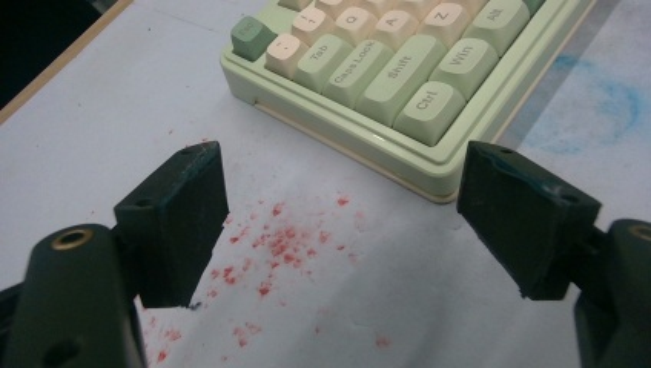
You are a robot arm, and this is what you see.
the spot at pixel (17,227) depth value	222 mm
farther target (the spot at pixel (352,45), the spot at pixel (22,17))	the spot at pixel (22,17)
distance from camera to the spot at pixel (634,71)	128 mm
